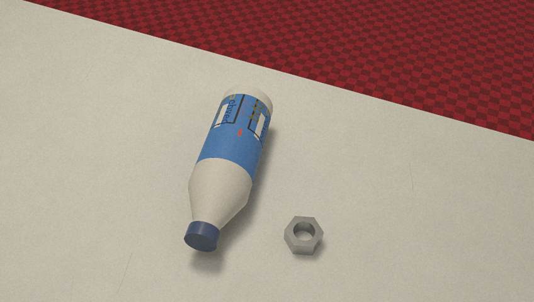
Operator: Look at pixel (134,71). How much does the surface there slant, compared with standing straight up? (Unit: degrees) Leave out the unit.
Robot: 90
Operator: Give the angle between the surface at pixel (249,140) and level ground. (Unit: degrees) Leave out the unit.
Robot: 42
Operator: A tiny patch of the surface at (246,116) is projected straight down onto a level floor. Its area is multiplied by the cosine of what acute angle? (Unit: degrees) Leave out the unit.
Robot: 20
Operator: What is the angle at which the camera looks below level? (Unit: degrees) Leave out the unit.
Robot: 48
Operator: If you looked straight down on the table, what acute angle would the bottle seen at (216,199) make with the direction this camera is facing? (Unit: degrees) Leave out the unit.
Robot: 10
